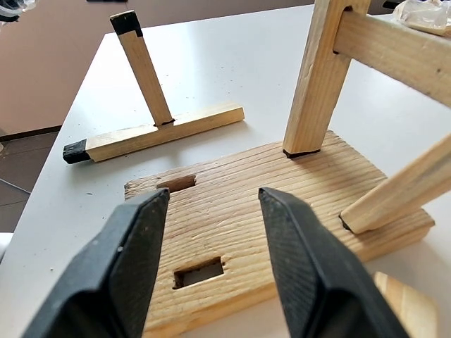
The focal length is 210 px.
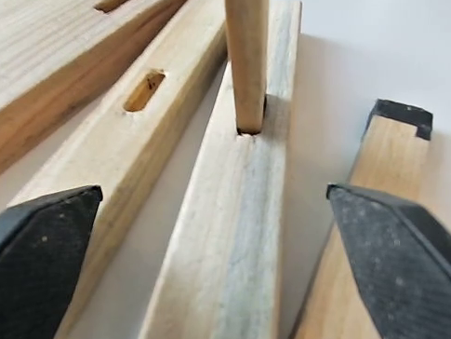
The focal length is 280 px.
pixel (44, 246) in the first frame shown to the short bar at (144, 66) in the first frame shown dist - 21 cm
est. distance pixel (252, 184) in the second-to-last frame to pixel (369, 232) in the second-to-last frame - 9 cm
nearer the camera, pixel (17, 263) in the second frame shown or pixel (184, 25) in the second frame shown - Pixel (17, 263) in the second frame shown
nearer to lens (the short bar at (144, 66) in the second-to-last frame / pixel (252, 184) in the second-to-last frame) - Pixel (252, 184) in the second-to-last frame
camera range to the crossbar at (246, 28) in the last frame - 8 cm
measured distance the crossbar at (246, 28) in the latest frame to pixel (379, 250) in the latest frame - 7 cm
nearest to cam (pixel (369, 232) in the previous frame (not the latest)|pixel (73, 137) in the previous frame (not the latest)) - Pixel (369, 232) in the previous frame (not the latest)
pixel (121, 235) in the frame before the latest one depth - 6 cm
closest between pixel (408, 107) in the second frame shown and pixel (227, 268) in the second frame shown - Pixel (227, 268) in the second frame shown
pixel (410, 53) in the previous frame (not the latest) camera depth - 11 cm
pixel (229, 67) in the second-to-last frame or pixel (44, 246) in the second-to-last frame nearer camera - Pixel (44, 246) in the second-to-last frame
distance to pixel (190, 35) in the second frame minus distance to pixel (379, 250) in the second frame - 9 cm
